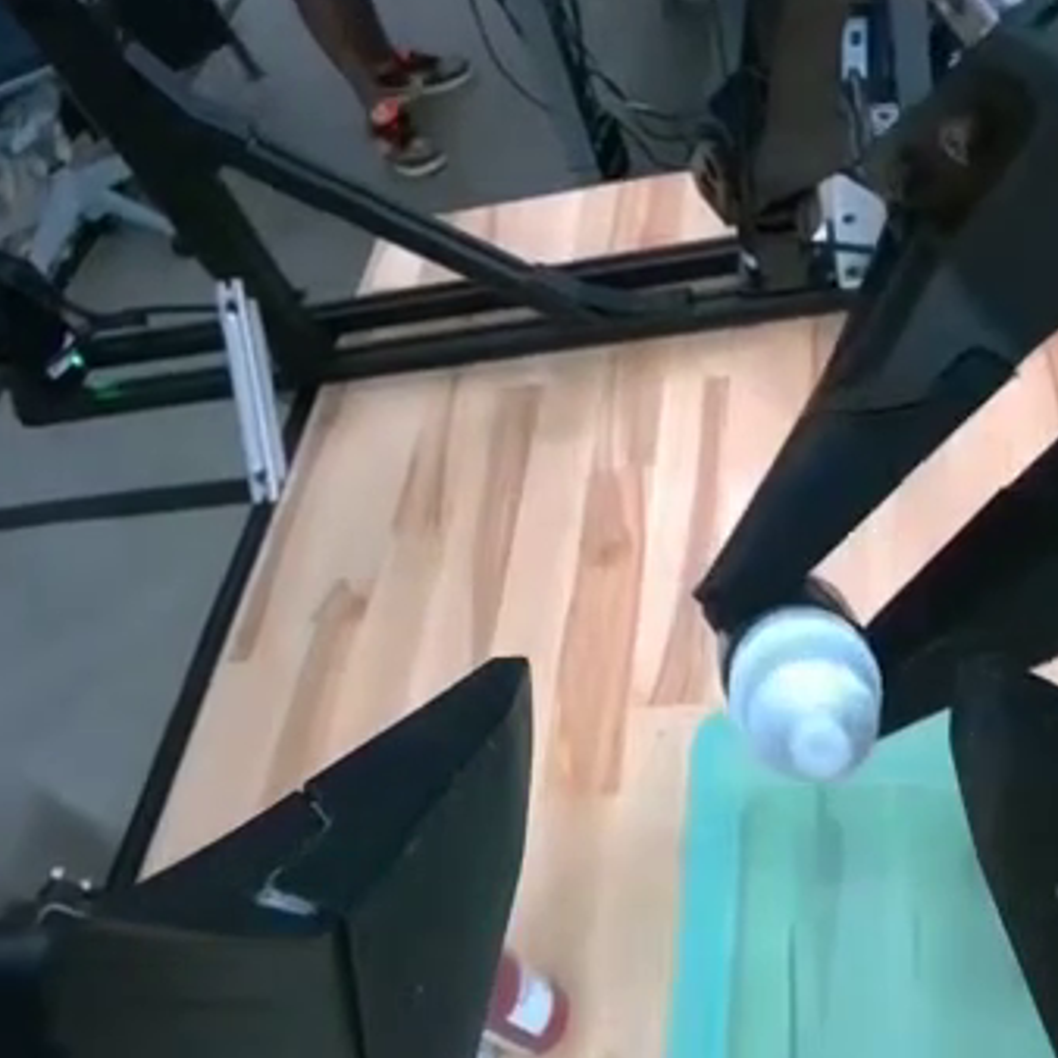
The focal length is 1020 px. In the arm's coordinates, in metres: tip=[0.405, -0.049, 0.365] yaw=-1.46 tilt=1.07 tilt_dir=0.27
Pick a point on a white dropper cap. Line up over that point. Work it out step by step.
White dropper cap: at (799, 687)
Where the gripper would land: (765, 711)
Gap right in the image ≈ 0.003 m
Gap up in the image ≈ 0.002 m
Image right, in the arm's axes = (cos(yaw), sin(yaw)) = (cos(-1.46), sin(-1.46)) = (0.111, -0.994)
Image up, in the arm's axes = (-sin(yaw), cos(yaw)) = (0.994, 0.111)
Move = gap right * image right + gap up * image up = 0.003 * (0.111, -0.994) + 0.002 * (0.994, 0.111) = (0.002, -0.003) m
Goal = tip + move = (0.405, -0.049) + (0.002, -0.003) = (0.407, -0.052) m
Distance to move = sqrt(0.002^2 + (-0.003)^2) = 0.004 m
Lined up already (within 0.02 m)? 0.004 < 0.02, so yes
